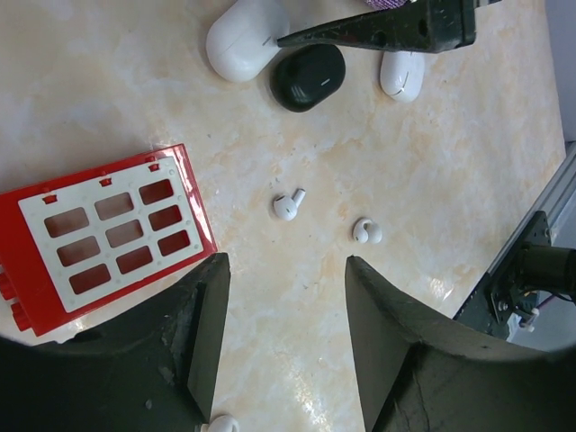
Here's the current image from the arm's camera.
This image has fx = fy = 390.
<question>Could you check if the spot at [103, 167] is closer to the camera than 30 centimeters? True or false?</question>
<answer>True.</answer>
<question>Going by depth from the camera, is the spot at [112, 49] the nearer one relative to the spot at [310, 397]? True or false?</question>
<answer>True.</answer>
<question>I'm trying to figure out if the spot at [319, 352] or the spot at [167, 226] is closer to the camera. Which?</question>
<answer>spot at [167, 226]</answer>
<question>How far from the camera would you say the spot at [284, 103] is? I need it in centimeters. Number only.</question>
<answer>27.2</answer>
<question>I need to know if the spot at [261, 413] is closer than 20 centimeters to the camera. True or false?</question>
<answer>False.</answer>
